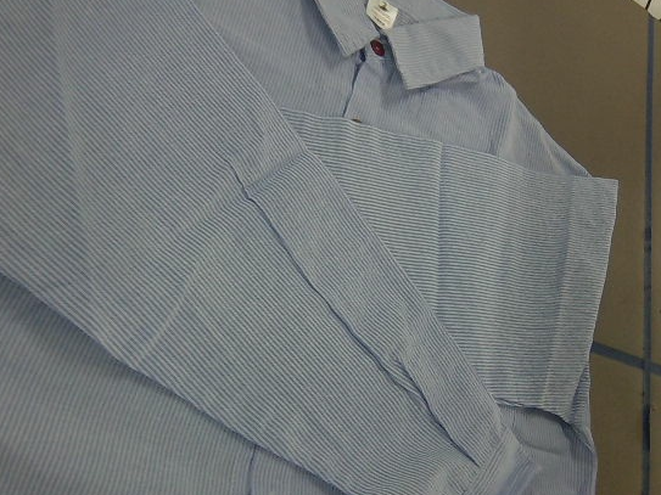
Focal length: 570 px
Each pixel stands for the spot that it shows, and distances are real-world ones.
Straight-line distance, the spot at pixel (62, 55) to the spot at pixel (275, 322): 18.0 centimetres.
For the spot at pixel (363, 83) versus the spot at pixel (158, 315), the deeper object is the spot at pixel (363, 83).
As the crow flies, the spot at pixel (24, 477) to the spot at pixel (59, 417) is 2.8 centimetres.
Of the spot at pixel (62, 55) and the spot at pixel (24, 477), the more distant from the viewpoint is the spot at pixel (62, 55).
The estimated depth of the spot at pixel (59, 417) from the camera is 26.0 centimetres.
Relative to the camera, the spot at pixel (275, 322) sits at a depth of 32.6 centimetres.
